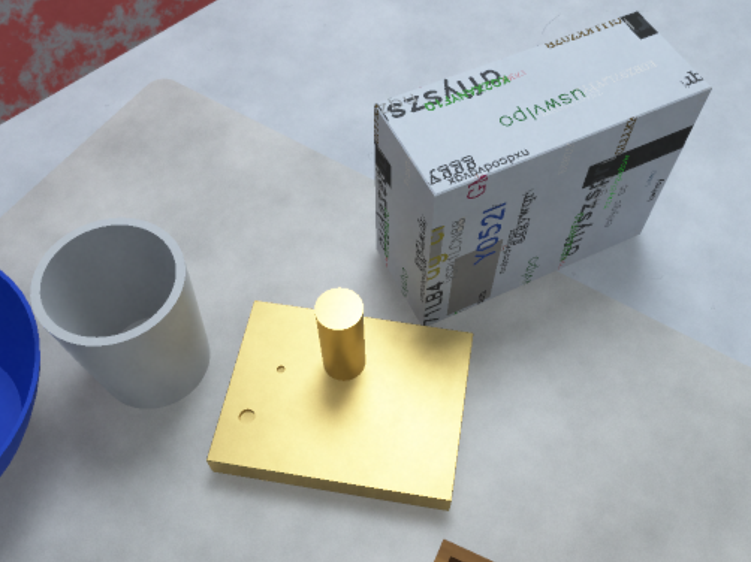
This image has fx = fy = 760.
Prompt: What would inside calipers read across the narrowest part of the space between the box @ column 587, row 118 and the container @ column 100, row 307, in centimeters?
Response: 11.9

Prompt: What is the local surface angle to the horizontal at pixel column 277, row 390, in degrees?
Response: 0

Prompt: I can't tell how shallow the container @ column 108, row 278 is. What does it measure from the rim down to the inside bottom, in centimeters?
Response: 8.8

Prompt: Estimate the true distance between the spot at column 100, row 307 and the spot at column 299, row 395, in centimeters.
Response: 12.9

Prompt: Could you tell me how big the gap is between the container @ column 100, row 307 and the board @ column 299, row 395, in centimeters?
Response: 2.0

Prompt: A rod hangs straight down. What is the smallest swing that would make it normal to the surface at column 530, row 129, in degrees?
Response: 0

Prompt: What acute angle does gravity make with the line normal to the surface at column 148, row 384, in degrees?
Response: 86

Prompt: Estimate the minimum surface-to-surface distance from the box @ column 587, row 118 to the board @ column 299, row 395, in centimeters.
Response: 0.8

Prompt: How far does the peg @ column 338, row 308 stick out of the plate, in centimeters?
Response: 6.2

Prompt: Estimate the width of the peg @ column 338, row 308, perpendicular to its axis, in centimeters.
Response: 2.5

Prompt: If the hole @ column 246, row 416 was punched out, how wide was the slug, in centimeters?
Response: 0.9

